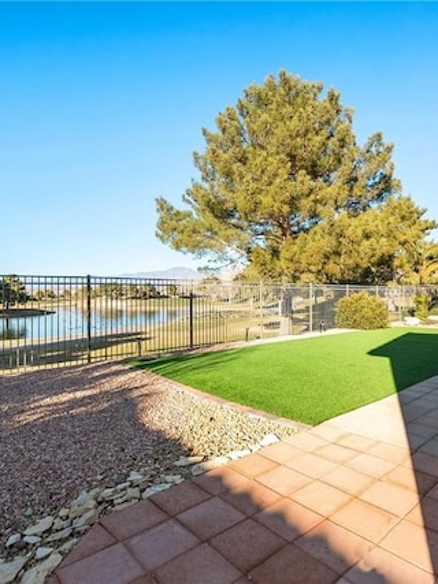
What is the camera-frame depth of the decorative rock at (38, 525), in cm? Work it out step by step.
Opposite edges: (25, 535), (54, 516)
True size across the view ~ 23.9 cm
Size in the image = sqrt((54 - 25)**2 + (535 - 516)**2) = 35 px
Focal length ~ 360 px
Distance = focal length * true size / size in the image = 360 * 23.9 / 35 = 245.8 cm
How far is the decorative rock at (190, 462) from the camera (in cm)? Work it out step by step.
Opposite edges: (174, 462), (202, 460)
True size across the view ~ 27.4 cm
Size in the image = sqrt((202 - 174)**2 + (462 - 460)**2) = 28 px
Distance = focal length * true size / size in the image = 360 * 27.4 / 28 = 352.3 cm
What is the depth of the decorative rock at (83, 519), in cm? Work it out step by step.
Opposite edges: (73, 528), (98, 511)
True size across the view ~ 21.2 cm
Size in the image = sqrt((98 - 73)**2 + (528 - 511)**2) = 30 px
Distance = focal length * true size / size in the image = 360 * 21.2 / 30 = 254.4 cm
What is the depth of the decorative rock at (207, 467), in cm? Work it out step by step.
Opposite edges: (190, 472), (228, 458)
True size across the view ~ 36.6 cm
Size in the image = sqrt((228 - 190)**2 + (472 - 458)**2) = 40 px
Distance = focal length * true size / size in the image = 360 * 36.6 / 40 = 329.4 cm
